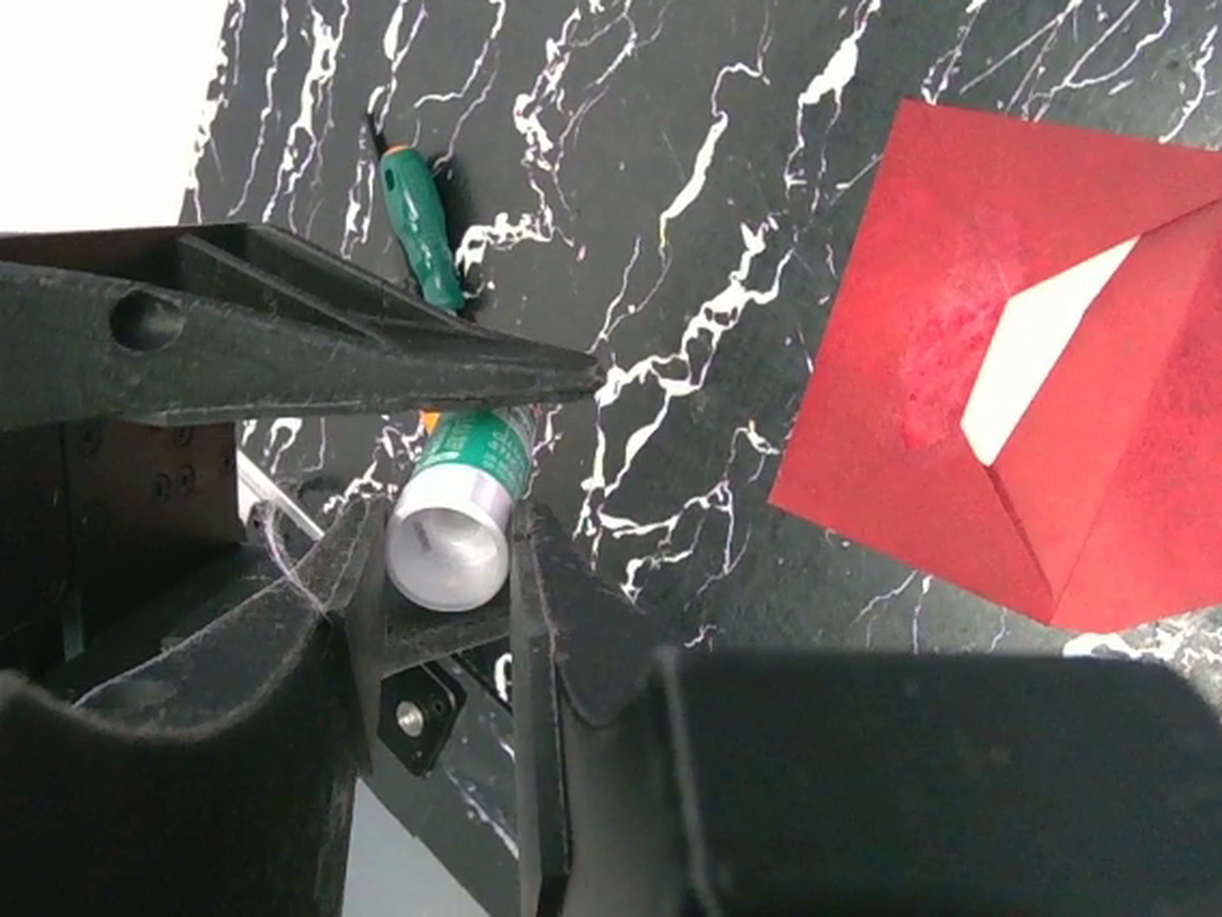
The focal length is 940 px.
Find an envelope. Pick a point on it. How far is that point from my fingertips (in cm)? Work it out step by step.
Where the fingertips would meet: pixel (449, 520), depth ≈ 14.9 cm
Envelope: pixel (1102, 422), depth ≈ 31.2 cm
Forward = object depth - fingertip depth = 31.2 - 14.9 = 16.3 cm
Right of the fingertips ≈ 21.1 cm
Down from the fingertips ≈ -1.3 cm
Total distance = sqrt(forward^2 + right^2 + down^2) = sqrt(16.3^2 + 21.1^2 + (-1.3)^2) = 26.7 cm
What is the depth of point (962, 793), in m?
0.03
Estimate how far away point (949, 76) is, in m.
0.33
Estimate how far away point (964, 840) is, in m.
0.03
